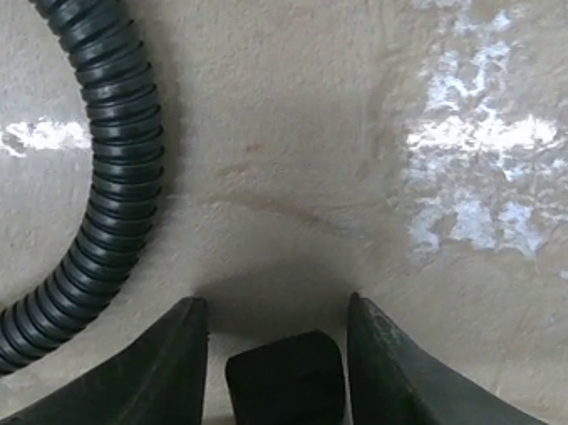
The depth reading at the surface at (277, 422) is 5.3 inches.
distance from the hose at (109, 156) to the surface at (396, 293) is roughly 2.7 inches
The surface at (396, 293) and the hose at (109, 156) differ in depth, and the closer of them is the hose at (109, 156).
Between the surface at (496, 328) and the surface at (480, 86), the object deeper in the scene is the surface at (496, 328).
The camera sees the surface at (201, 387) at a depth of 5.3 inches.
